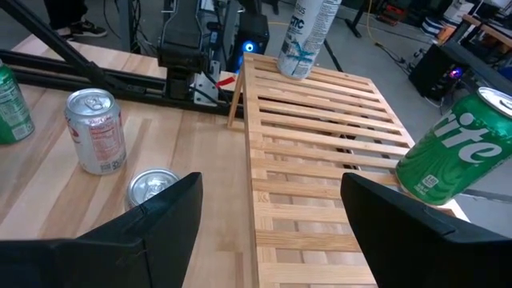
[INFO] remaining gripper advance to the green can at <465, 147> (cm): 12
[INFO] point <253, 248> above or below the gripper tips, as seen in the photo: below
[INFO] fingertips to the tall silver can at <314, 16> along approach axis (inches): 11
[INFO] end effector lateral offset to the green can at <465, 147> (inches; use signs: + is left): -7
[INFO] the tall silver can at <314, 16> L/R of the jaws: right
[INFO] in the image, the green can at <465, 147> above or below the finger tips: above
